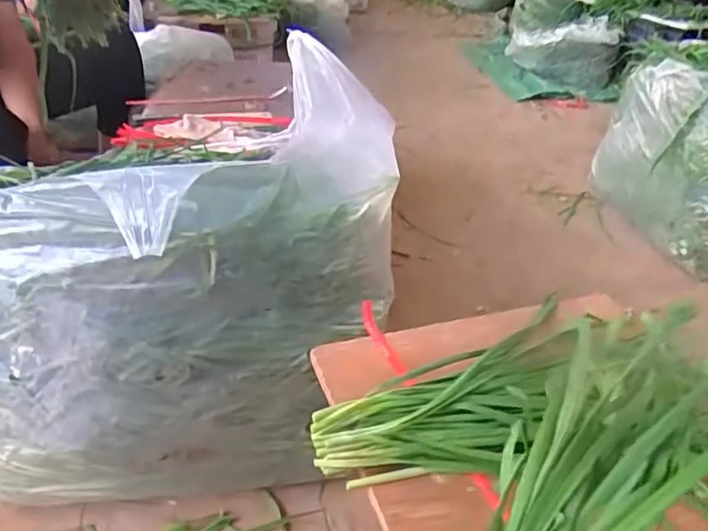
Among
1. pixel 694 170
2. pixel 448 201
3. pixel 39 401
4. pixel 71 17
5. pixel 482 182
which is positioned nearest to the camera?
pixel 39 401

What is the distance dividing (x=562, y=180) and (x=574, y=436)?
5.457 ft

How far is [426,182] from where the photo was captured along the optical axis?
1.828 metres

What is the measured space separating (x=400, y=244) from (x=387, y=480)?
3.595 feet

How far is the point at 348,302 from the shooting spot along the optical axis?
0.835 metres

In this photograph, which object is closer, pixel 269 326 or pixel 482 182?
pixel 269 326

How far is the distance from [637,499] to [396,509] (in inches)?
8.27

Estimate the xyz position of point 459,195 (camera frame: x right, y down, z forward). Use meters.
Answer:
(0.319, -0.215, 1.845)

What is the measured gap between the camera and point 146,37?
167.3cm

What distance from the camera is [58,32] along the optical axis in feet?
3.686

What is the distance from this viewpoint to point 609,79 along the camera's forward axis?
2593 mm

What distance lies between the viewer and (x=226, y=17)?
1.943 meters

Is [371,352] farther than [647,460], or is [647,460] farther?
[371,352]

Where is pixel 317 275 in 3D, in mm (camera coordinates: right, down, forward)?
(-50, 13, 798)

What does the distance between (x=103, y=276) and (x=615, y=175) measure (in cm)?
152.3

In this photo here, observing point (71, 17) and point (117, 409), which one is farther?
point (71, 17)

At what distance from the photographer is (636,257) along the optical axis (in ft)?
5.352

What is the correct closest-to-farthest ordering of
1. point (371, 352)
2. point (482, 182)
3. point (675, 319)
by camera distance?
point (675, 319) → point (371, 352) → point (482, 182)

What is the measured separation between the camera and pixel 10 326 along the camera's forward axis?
73.2 centimetres

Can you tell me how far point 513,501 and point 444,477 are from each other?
0.163 meters

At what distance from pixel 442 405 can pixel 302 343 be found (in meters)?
0.299

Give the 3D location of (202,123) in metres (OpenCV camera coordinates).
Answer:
(-0.277, -0.259, 1.072)

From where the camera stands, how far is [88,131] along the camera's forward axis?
1702 millimetres
